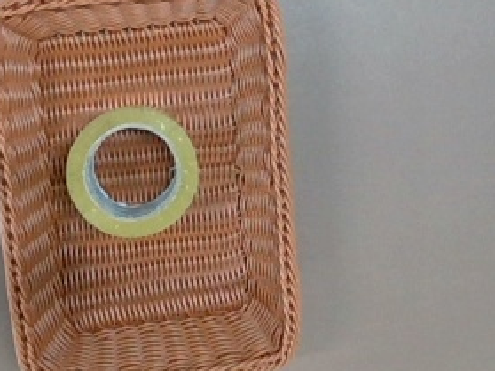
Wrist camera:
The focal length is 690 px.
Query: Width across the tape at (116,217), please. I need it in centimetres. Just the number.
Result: 11.0
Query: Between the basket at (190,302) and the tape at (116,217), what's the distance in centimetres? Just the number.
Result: 12.6
